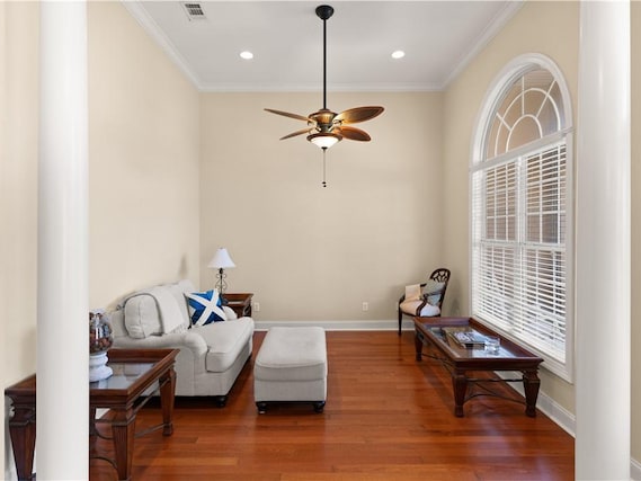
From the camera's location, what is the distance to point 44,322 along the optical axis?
4.35 feet

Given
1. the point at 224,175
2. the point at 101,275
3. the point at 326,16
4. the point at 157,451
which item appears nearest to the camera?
the point at 157,451

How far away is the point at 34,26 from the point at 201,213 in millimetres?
3257

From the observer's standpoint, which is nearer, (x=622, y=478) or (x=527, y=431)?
(x=622, y=478)

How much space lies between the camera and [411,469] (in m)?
2.09

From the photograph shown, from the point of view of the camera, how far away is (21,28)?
6.17 feet

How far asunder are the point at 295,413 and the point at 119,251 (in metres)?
2.03

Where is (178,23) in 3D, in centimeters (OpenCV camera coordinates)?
(-144, -221, 350)

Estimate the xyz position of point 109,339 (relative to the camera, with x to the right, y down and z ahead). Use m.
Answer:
(-1.25, 0.59, 2.05)

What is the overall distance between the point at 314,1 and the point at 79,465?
3.66 m

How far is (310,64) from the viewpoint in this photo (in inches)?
172

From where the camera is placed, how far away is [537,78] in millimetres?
3057

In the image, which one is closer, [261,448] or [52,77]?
[52,77]

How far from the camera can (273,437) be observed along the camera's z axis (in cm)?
242

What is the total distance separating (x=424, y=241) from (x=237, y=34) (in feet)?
11.8

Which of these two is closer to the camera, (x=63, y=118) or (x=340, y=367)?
(x=63, y=118)

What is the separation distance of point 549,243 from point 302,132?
7.99ft

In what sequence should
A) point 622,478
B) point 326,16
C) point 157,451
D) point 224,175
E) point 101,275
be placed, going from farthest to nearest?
point 224,175, point 326,16, point 101,275, point 157,451, point 622,478

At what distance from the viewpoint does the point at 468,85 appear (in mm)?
4229

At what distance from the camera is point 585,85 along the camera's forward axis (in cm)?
117

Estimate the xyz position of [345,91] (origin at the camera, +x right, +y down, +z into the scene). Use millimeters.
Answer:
(362, -2160, 4969)

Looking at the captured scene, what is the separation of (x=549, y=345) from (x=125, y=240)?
3.74m

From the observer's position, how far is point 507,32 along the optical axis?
10.8 ft
